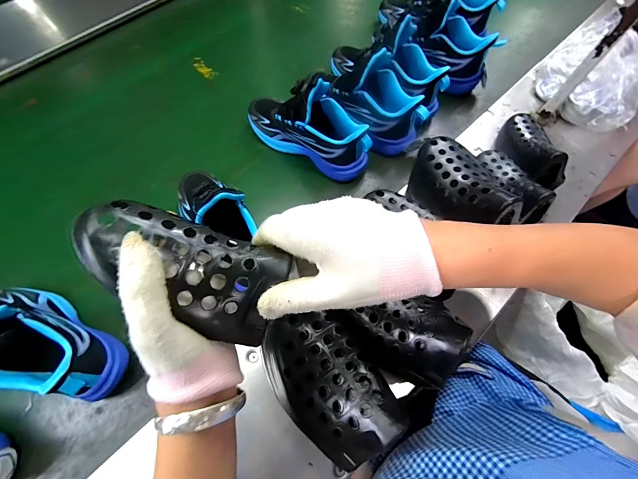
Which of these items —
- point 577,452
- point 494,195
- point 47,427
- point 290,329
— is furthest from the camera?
point 47,427

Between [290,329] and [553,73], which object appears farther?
[553,73]

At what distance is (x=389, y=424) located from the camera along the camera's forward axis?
0.780 ft

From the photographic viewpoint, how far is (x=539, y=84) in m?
0.629

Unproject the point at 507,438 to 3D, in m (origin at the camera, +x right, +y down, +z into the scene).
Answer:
(0.151, 0.159, 0.239)

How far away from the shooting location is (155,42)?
0.752 metres

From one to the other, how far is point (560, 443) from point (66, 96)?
963mm

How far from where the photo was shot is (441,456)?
24.4 centimetres

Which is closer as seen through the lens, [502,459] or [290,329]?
[502,459]

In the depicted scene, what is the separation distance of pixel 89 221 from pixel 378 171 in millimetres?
511

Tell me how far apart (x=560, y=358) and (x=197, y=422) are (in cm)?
61.8

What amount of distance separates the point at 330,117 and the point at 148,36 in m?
0.571

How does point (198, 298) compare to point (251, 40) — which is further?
point (251, 40)

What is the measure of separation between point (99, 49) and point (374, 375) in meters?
0.905

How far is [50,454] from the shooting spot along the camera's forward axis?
40.3cm

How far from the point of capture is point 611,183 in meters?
0.748

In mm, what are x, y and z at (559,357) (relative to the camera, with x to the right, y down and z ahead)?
(428, 210, 533)

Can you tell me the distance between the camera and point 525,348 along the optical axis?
1.879ft

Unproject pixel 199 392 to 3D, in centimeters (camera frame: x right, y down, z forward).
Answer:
(-7.7, 9.8, 19.2)

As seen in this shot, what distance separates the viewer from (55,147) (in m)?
0.599

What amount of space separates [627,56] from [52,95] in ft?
3.838

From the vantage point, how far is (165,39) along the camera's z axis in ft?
2.492

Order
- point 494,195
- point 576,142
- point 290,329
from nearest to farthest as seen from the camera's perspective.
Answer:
point 290,329
point 494,195
point 576,142
